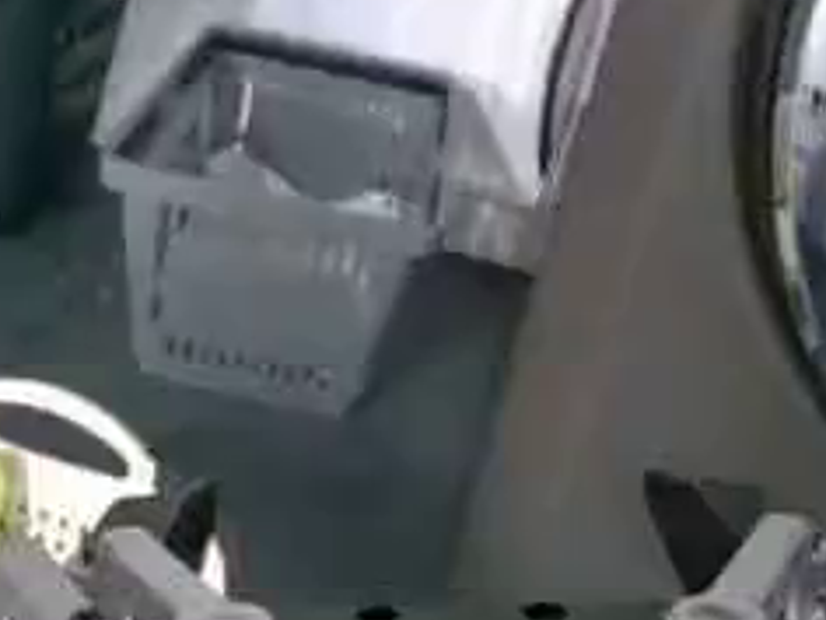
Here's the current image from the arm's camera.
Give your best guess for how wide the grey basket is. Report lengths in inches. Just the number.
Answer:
10.6
